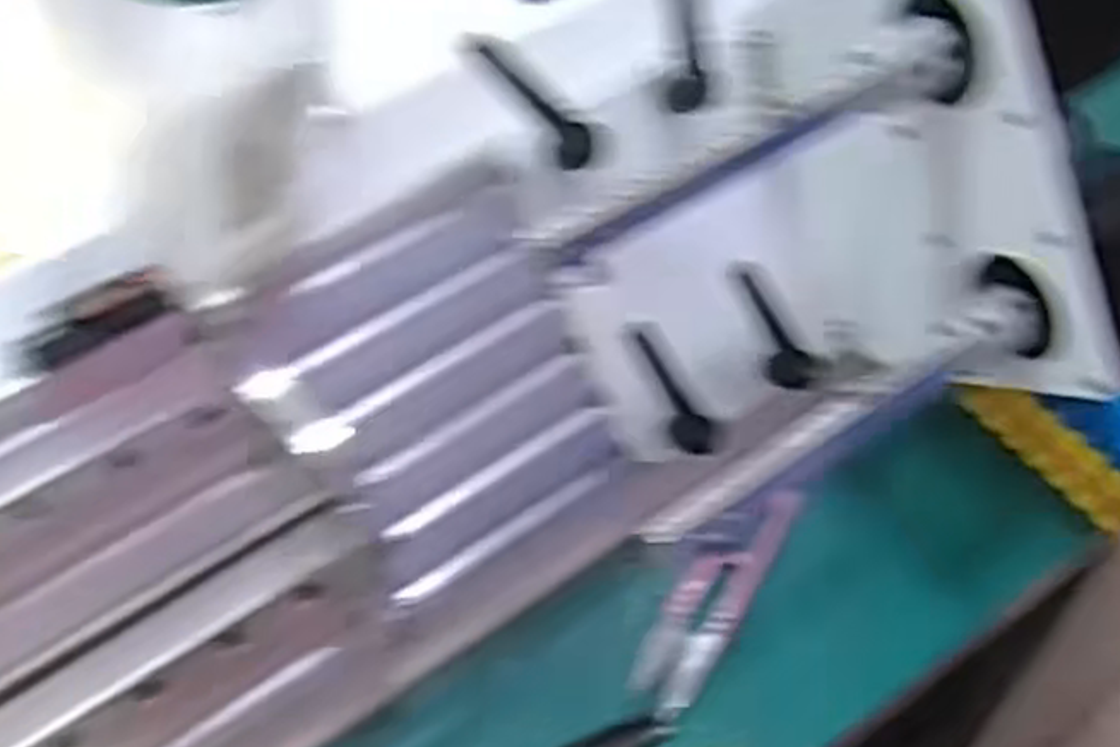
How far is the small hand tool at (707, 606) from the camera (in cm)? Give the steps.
Opposite edges: (786, 490), (656, 721)
Actual size parallel to the image plane ≈ 9.4 cm
Size in the image = √((786 − 656)² + (721 − 490)²) = 265 px
Focal length ≈ 1310 px
Distance = focal length × actual size ÷ size in the image = 1310 × 9.4 ÷ 265 = 46.5 cm
